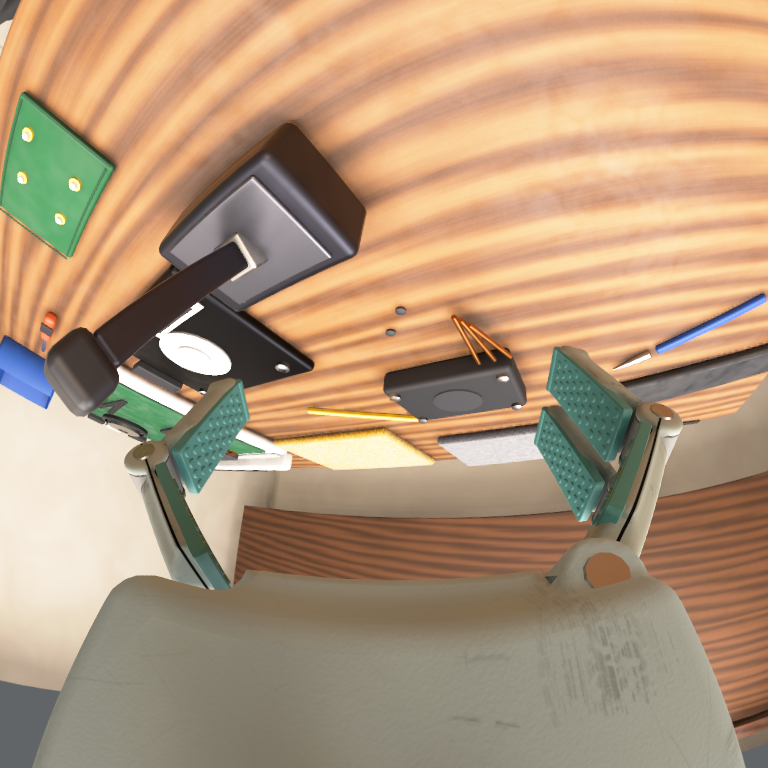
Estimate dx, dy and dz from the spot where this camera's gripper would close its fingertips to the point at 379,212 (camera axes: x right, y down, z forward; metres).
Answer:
(-0.008, -0.143, 0.121)

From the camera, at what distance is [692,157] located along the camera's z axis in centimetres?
14.1

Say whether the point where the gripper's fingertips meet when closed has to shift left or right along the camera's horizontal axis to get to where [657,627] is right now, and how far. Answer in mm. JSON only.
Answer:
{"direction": "right", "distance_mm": 28}

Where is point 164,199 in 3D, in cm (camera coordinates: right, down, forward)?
(-19.7, -16.5, 23.3)

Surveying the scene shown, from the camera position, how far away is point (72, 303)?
366 mm

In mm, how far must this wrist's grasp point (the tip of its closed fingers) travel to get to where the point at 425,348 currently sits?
302

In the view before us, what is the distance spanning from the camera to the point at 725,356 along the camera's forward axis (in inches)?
13.08

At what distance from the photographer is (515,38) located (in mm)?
115

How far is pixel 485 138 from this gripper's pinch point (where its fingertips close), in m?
0.190

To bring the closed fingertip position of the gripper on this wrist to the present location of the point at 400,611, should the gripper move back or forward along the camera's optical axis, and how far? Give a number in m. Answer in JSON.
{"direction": "back", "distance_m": 0.095}

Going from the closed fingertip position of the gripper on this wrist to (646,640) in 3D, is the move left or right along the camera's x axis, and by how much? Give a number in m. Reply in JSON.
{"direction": "right", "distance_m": 0.026}

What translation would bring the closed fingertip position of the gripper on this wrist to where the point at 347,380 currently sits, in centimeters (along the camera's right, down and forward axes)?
(-6.0, -1.1, 39.1)

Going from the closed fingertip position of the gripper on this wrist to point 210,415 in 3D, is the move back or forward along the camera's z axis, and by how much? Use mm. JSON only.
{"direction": "back", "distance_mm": 26}

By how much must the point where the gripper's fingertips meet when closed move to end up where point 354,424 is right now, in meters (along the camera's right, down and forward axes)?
(-0.064, 0.077, 0.564)

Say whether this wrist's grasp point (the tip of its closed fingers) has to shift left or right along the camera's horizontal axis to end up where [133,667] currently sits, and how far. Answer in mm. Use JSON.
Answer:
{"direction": "left", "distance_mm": 32}

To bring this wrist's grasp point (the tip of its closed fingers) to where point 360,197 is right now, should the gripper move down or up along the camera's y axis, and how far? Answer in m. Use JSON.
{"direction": "up", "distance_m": 0.151}

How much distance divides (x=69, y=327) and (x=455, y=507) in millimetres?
1760

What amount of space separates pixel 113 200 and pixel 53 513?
1.878m

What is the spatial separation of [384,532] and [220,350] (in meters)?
1.299

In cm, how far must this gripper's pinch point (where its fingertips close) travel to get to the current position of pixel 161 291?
13.6
